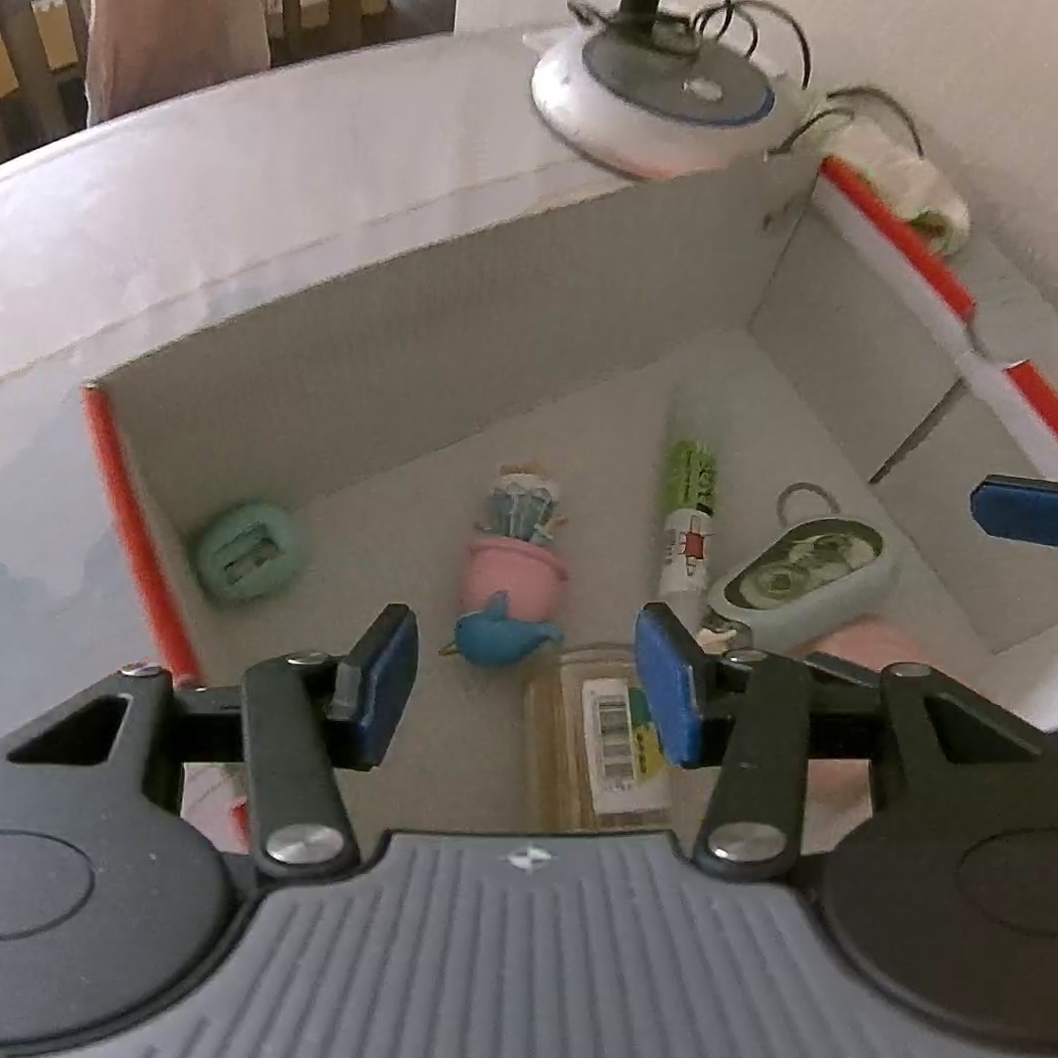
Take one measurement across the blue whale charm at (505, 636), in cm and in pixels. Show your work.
Physical span ≈ 2.0 cm
Edge pixels: (488, 602), (518, 662)
Span in pixels = √((518 - 488)² + (662 - 602)²) = 67 px
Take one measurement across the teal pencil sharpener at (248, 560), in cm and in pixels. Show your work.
Physical span ≈ 3.1 cm
Edge pixels: (231, 507), (261, 597)
Span in pixels = √((261 - 231)² + (597 - 507)²) = 95 px
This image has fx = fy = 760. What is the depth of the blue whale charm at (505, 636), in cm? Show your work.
Depth = focal length · physical span / span in pixels = 760 · 2.0 / 67 = 22.7 cm
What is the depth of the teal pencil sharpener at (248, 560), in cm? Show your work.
Depth = focal length · physical span / span in pixels = 760 · 3.1 / 95 = 24.8 cm
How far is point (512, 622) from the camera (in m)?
0.22
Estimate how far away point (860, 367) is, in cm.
28.2
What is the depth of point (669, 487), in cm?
27.3
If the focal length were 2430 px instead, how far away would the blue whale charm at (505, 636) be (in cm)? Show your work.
Depth = focal length · physical span / span in pixels = 2430 · 2.0 / 67 = 72.5 cm
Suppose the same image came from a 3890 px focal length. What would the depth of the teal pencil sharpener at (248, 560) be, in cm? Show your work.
Depth = focal length · physical span / span in pixels = 3890 · 3.1 / 95 = 126.9 cm
